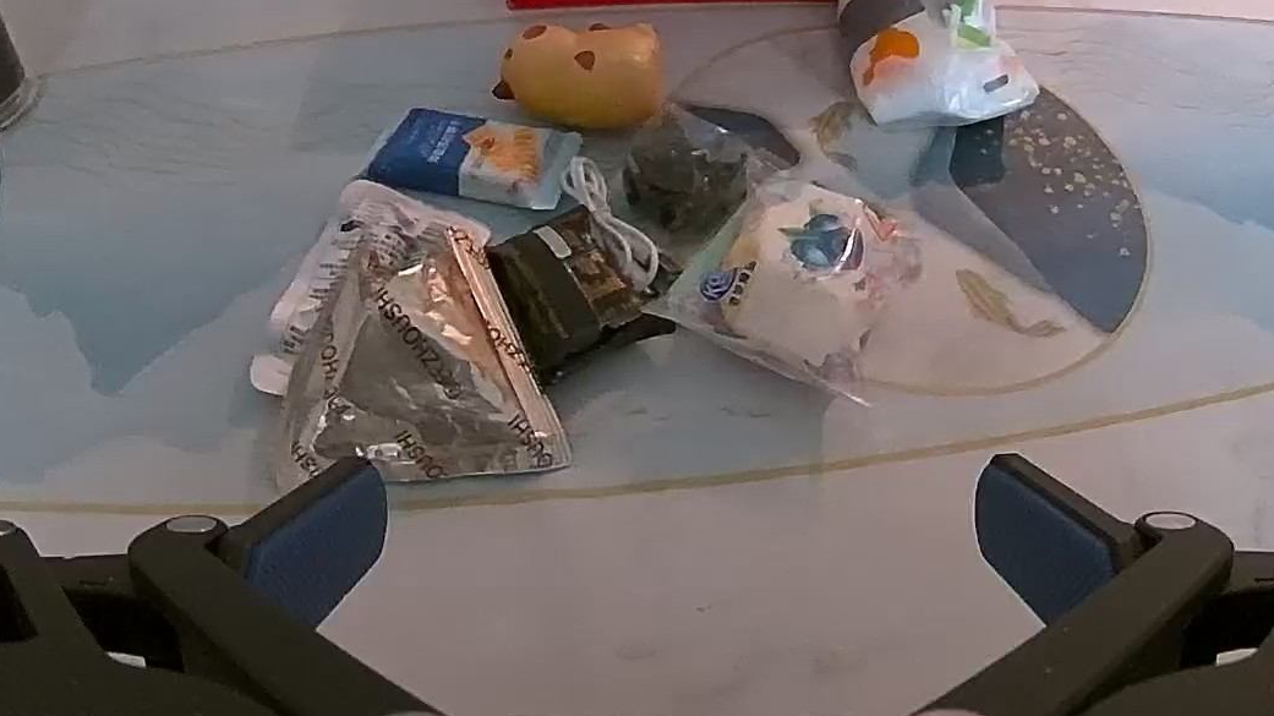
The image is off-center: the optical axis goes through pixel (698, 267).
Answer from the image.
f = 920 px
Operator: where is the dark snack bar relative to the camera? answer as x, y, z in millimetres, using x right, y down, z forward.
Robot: (-41, 17, 329)
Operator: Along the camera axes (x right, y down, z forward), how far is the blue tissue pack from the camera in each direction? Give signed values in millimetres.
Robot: (-89, -39, 395)
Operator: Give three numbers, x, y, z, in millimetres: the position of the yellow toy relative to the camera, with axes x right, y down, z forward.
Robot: (-42, -78, 395)
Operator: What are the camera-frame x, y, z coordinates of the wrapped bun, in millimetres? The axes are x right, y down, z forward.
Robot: (40, 10, 316)
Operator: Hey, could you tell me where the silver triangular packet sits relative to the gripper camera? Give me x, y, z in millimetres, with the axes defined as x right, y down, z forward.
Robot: (-88, 43, 295)
